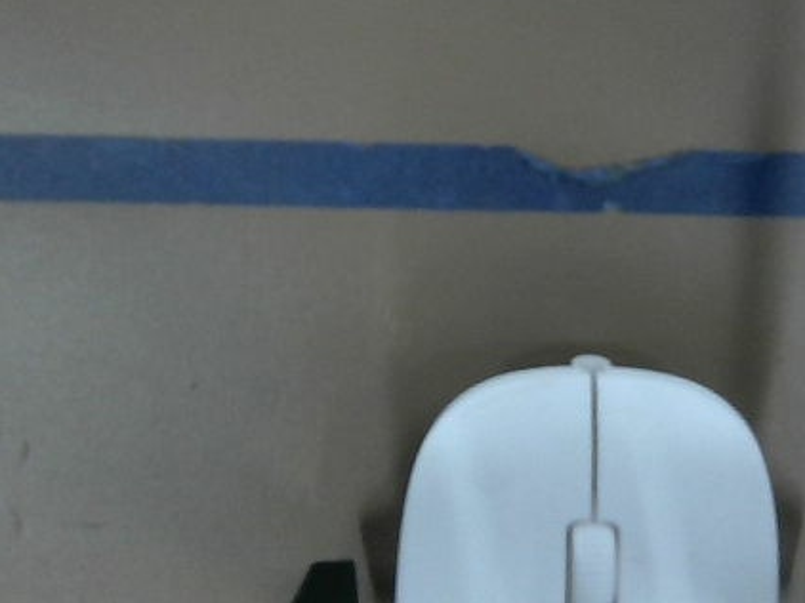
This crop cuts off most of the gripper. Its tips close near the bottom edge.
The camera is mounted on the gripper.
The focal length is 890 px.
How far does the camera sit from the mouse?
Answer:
around 12.6 cm
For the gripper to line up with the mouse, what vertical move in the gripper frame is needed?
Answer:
2.1 cm up
